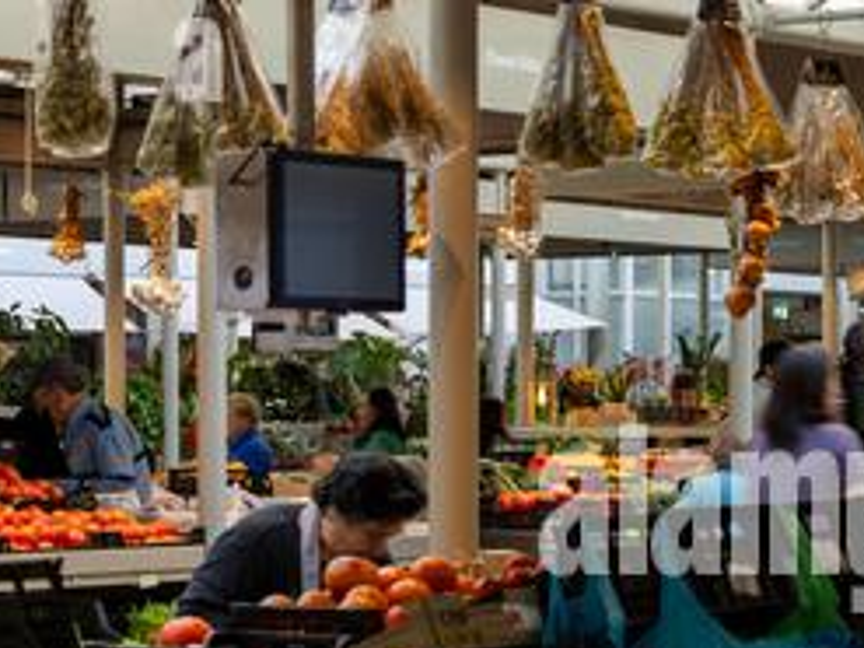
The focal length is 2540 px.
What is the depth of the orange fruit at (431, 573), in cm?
610.9
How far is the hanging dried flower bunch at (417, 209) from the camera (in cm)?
1126.6
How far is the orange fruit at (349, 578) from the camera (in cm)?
598.4
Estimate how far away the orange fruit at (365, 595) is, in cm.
573.8
